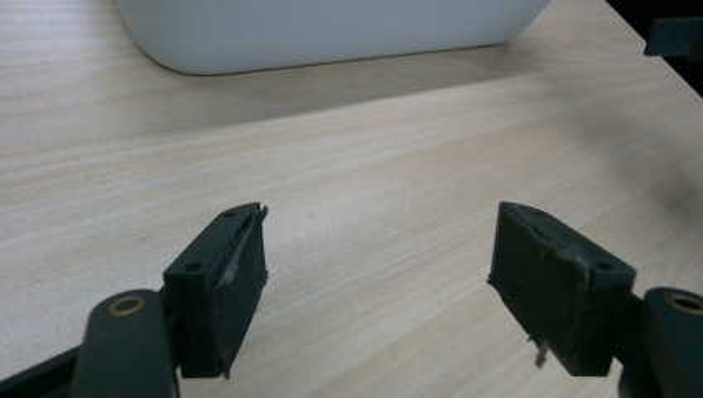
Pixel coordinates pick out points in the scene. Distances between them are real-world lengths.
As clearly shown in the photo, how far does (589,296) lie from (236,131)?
151 millimetres

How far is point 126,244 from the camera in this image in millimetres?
129

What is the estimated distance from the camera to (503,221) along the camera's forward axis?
90mm

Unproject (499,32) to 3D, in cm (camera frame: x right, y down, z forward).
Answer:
(11.3, -12.8, 27.4)

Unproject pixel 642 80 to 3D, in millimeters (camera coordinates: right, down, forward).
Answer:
(325, -133, 399)

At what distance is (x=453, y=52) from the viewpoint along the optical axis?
275 mm

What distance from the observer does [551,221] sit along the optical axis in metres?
0.083

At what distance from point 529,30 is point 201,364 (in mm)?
399

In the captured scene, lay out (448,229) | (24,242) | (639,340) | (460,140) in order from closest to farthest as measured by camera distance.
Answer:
(639,340) < (24,242) < (448,229) < (460,140)

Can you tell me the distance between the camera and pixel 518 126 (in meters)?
0.259

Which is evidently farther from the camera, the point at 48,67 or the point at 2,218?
the point at 48,67

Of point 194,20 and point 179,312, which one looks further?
point 194,20

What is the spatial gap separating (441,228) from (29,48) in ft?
0.664

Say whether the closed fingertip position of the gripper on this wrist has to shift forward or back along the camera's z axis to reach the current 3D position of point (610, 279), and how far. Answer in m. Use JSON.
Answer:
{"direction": "back", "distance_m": 0.049}

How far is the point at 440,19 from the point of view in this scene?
0.728 feet

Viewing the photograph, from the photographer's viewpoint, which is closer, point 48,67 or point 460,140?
point 48,67

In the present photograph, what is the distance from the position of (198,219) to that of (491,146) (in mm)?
184

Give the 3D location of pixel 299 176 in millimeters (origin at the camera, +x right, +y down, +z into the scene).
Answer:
(-25, -11, 170)

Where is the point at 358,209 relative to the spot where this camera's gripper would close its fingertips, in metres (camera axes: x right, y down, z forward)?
(-0.006, -0.002, 0.059)

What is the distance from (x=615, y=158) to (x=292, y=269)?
0.939 feet

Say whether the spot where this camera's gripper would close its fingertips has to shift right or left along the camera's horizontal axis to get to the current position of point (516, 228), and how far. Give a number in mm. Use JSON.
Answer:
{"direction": "right", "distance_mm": 30}

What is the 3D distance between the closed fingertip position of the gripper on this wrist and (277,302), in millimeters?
56

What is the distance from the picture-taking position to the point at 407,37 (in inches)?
8.78

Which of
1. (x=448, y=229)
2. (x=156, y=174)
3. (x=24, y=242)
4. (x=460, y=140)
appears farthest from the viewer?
(x=460, y=140)

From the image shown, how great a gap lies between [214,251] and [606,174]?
0.301m

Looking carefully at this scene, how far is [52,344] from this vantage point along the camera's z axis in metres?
0.109

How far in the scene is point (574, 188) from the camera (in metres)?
0.248
